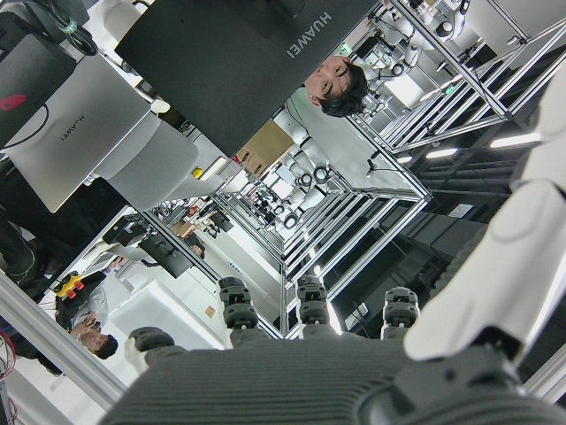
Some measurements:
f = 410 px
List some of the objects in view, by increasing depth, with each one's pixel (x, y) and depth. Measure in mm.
black monitor: [225, 66]; 761 mm
silver laptop: [95, 108]; 884 mm
gray office chair: [154, 164]; 2000 mm

